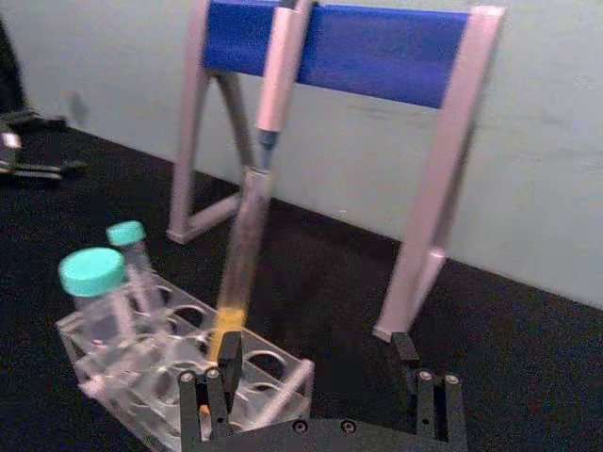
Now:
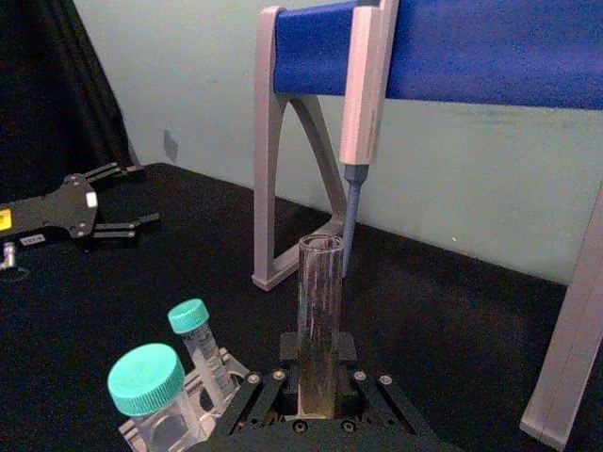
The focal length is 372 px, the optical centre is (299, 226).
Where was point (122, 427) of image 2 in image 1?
[60, 322]
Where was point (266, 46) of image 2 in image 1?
[199, 24]
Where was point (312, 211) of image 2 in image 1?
[224, 182]
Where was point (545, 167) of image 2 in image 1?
[408, 155]
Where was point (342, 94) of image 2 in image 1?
[260, 75]
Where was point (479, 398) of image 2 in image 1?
[349, 318]
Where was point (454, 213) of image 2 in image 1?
[344, 189]
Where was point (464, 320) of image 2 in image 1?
[345, 268]
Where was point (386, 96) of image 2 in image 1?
[297, 80]
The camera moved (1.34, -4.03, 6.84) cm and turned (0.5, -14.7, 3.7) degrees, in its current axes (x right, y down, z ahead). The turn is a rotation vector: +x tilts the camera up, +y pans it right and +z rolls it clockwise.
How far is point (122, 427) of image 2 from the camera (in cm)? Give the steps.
Match in image 1: (60, 322)
Lens distortion: small
Without the rotation = (60, 322) rotated by (-0.5, 14.7, -3.7) degrees = (183, 325)
Parallax in y = 325 - 427 = -102 px
Pixels from centre = 325 - 226 = 99 px
Depth = (focal length × move down - pixels from centre × move ahead) / parallax = (372 × (-4.03) - 99 × 6.84) / (-102) = (-1499.16 - 677.16) / (-102) = -2176.32 / (-102) = 21.3 cm
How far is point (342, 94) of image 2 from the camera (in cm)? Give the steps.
Match in image 1: (260, 75)
Lens distortion: small
Without the rotation = (260, 75) rotated by (-0.5, 14.7, -3.7) degrees = (346, 78)
Parallax in y = 78 - 94 = -16 px
Pixels from centre = 78 - 226 = -148 px
Depth = (focal length × move down - pixels from centre × move ahead) / parallax = (372 × (-4.03) - (-148) × 6.84) / (-16) = (-1499.16 - (-1012.32)) / (-16) = -486.84 / (-16) = 30.4 cm
